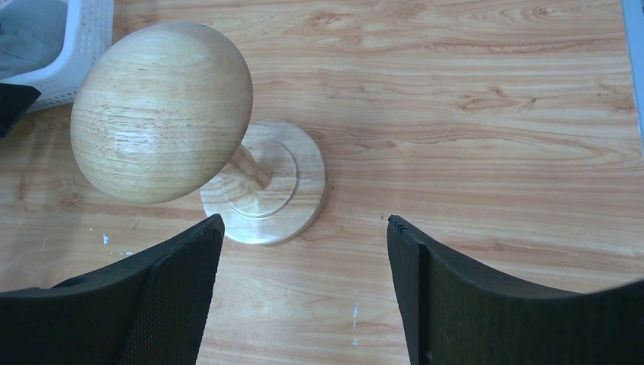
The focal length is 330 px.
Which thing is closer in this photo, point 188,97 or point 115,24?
point 188,97

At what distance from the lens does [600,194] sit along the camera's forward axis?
13.32 inches

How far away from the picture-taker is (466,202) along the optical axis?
14.14 inches

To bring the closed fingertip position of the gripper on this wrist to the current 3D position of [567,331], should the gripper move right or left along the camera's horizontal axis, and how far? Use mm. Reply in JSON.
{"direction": "right", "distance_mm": 42}

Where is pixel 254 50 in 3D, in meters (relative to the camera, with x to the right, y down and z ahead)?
(-0.091, -0.183, 0.460)

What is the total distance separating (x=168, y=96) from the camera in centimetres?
17.8

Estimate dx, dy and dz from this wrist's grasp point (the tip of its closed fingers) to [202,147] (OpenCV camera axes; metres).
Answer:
(-0.059, -0.038, 0.032)

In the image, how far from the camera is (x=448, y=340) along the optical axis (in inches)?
3.13

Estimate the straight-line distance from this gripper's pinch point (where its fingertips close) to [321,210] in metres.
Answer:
0.236

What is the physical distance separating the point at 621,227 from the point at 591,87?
15.9cm

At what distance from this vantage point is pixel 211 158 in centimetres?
18.4

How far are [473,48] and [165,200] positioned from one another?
39.7cm

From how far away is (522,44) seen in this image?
39.6 centimetres

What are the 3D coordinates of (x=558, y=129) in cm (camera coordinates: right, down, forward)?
(26.9, -5.7, 36.2)

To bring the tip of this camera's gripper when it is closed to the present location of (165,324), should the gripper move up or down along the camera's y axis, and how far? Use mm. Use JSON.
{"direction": "down", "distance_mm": 21}

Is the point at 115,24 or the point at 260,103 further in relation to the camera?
the point at 115,24

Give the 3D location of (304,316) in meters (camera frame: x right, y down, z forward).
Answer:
(-0.016, 0.149, 0.357)

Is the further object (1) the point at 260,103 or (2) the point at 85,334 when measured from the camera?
(1) the point at 260,103

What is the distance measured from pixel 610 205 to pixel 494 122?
0.142 metres

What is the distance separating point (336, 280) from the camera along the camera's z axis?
361mm

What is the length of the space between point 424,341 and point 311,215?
27.0 cm

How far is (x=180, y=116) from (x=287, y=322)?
0.871ft

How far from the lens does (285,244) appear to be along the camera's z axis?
381 mm

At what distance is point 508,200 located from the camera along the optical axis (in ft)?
1.156

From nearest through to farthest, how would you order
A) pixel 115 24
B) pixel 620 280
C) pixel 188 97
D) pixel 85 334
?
pixel 85 334, pixel 188 97, pixel 620 280, pixel 115 24

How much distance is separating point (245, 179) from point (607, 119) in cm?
40.0

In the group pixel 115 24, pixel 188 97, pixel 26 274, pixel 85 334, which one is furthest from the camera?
pixel 115 24
